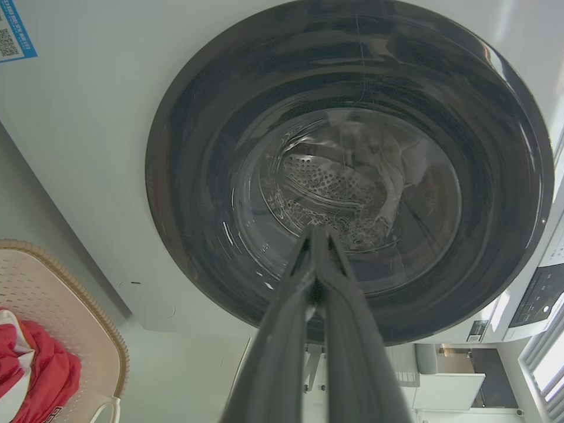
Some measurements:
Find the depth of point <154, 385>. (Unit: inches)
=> Point <154, 385> sits about 30.5 inches away.
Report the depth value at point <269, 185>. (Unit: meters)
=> 0.432 meters.
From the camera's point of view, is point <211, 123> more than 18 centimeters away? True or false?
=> true
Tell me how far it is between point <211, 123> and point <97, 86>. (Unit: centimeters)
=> ~15.6 centimeters
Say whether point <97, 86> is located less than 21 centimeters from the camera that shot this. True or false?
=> false
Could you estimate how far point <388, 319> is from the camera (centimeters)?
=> Maybe 44.5 centimeters.
